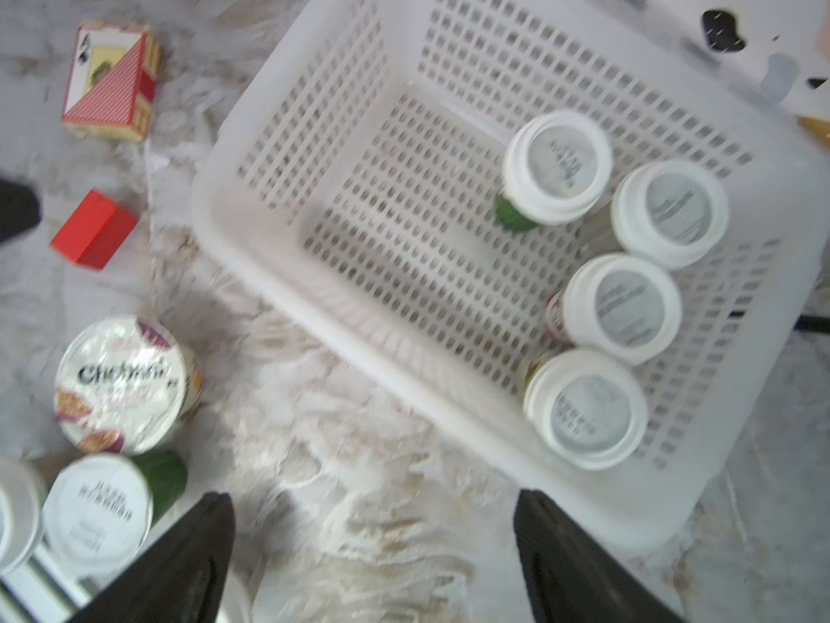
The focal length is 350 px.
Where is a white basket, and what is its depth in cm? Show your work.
Position in the image: (262, 253)
Endpoints: (282, 38), (768, 375)
Apparent size = √((768 − 282)² + (375 − 38)²) = 591 px
Physical size ≈ 34.7 cm
Depth = focal length × physical size / apparent size = 350 × 34.7 / 591 = 20.5 cm
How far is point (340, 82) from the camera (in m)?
0.26
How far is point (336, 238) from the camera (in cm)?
32.4
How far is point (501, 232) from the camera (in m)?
0.32
